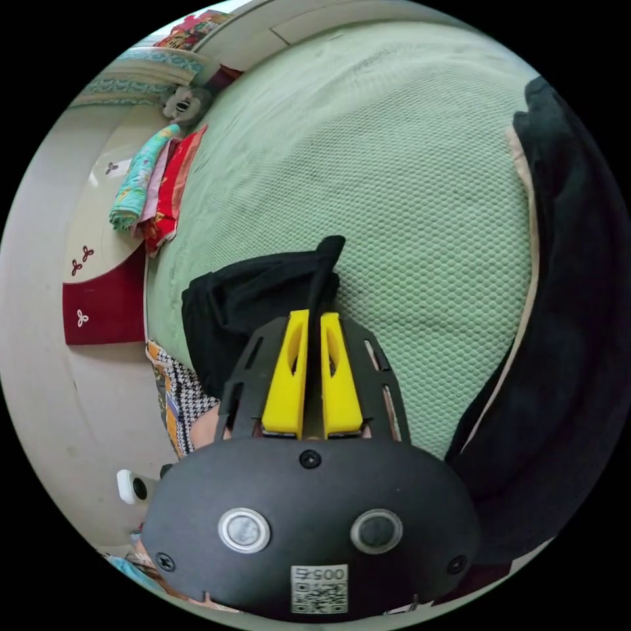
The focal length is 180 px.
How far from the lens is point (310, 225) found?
0.205 metres

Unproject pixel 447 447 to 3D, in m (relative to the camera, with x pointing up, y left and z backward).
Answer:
(-0.131, -0.132, -0.129)

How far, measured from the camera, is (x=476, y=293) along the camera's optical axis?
0.117 m

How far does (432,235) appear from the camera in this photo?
0.133 meters

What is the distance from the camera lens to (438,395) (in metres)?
0.139

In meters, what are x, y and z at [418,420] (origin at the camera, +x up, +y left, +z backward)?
(-0.101, -0.100, -0.150)

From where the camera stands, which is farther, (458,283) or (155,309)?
(155,309)

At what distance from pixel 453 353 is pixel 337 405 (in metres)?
0.128

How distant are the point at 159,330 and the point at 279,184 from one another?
2.678ft

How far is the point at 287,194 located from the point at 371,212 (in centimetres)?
13.2

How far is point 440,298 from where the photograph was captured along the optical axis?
0.135 metres

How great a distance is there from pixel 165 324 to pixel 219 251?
0.509 metres

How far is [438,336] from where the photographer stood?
140 millimetres

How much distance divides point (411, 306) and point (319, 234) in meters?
0.128

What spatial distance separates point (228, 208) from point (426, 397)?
0.431 metres

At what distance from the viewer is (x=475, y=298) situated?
4.64 inches

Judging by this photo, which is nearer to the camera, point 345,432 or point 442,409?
point 345,432

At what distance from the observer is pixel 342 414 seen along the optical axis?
0.208ft

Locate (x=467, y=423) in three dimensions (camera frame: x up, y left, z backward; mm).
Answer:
(-97, -138, -119)

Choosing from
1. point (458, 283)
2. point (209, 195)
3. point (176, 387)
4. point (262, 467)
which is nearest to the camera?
point (262, 467)

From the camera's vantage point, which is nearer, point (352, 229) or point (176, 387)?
point (352, 229)

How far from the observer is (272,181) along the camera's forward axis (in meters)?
0.232

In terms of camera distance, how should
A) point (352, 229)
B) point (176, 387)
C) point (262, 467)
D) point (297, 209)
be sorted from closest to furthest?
point (262, 467)
point (352, 229)
point (297, 209)
point (176, 387)
